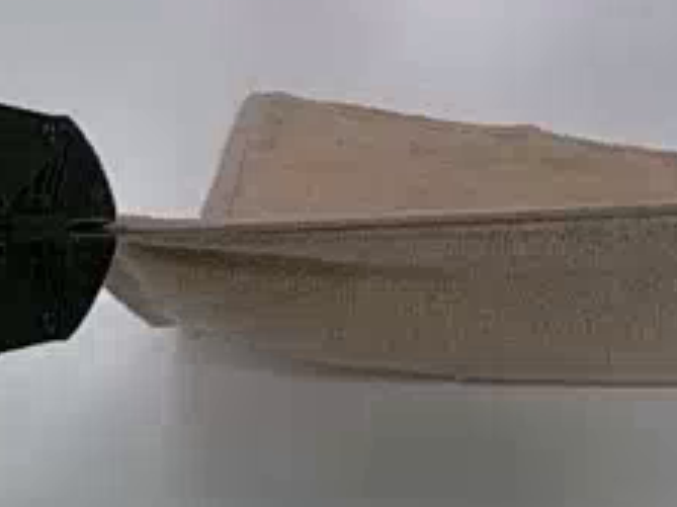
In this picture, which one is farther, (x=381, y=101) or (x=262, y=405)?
(x=381, y=101)

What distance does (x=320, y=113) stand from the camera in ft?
1.51

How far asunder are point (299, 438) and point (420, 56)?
1.072ft

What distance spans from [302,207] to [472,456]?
0.583 ft

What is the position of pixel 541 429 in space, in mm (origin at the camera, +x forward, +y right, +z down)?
(322, 99, 85)

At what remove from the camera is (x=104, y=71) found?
46.3 centimetres

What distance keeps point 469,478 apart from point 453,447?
0.66 inches

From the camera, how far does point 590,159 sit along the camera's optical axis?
17.48 inches

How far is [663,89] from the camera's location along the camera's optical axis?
51.7 cm

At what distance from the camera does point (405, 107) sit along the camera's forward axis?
0.47m

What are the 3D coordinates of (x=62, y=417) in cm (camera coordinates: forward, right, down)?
(31.7, -13.3, 7.9)

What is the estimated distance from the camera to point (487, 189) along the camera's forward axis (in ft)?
1.40

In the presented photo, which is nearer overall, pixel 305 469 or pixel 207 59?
pixel 305 469

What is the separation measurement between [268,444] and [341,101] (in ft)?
0.83

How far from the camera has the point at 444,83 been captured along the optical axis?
0.50 metres

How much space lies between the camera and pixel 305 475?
307mm

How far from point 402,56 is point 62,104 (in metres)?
0.26

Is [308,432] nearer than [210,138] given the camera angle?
Yes

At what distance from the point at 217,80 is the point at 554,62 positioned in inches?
10.66

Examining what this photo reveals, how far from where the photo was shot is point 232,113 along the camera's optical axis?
44.8 cm

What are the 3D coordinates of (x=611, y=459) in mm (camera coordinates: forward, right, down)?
(315, 130, 98)
